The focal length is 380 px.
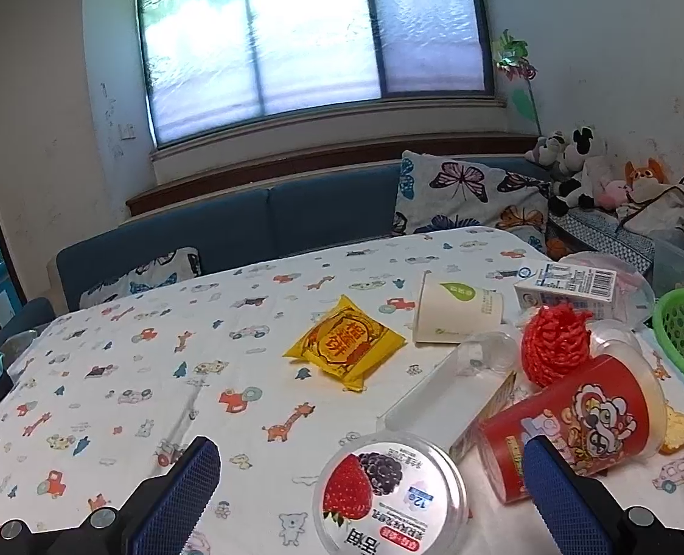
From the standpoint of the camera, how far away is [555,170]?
132.8cm

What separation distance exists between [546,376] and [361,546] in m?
0.178

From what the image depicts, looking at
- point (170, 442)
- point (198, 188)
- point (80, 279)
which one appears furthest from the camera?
point (198, 188)

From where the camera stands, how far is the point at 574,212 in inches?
48.05

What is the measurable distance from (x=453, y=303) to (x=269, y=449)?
0.209 metres

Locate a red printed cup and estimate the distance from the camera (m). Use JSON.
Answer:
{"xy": [575, 426], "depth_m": 0.171}

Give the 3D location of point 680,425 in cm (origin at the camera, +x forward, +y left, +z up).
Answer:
(19.0, -27.2, -10.6)

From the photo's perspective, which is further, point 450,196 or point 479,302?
point 450,196

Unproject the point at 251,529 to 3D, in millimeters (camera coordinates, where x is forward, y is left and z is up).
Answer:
(207, 65, -168)

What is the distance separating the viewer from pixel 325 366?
13.15 inches

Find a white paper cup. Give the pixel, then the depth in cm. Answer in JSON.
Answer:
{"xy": [454, 307], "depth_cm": 33.7}

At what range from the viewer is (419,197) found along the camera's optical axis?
4.230 ft

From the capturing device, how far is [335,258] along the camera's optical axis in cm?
65.1

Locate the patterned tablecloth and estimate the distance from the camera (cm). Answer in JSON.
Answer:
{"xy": [137, 383], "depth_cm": 39.7}

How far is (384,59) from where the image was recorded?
1.909 meters

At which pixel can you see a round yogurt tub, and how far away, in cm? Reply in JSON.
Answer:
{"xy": [390, 508], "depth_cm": 17.5}

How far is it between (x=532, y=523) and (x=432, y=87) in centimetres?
226.6

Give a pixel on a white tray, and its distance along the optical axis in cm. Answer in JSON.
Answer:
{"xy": [429, 402], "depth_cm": 28.1}

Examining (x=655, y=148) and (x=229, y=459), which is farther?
(x=655, y=148)

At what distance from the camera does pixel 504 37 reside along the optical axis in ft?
4.160

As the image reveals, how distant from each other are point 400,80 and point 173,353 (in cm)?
204.6

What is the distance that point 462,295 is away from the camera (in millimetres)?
340

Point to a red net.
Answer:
(554,341)
